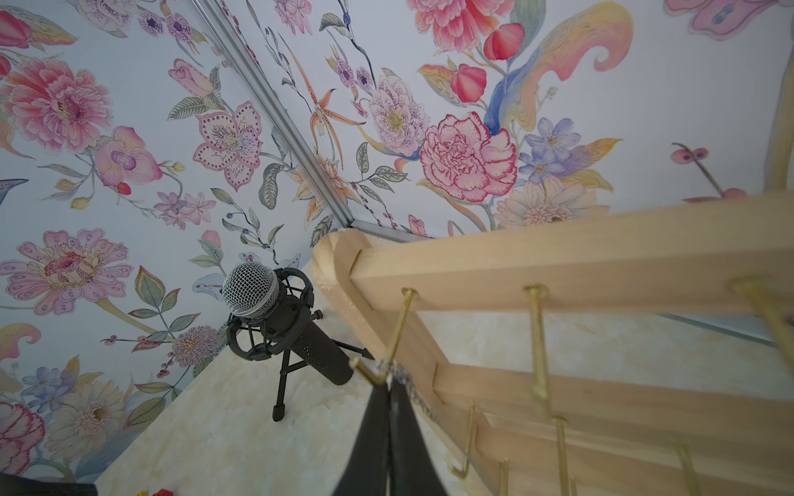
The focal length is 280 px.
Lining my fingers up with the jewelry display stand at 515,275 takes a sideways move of 35 millimeters to the right.
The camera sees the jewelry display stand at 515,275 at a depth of 77 millimeters.
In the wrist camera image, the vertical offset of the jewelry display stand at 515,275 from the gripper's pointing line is 45 millimeters up.
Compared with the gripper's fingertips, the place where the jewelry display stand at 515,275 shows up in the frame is higher.
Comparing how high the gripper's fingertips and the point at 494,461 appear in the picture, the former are higher.
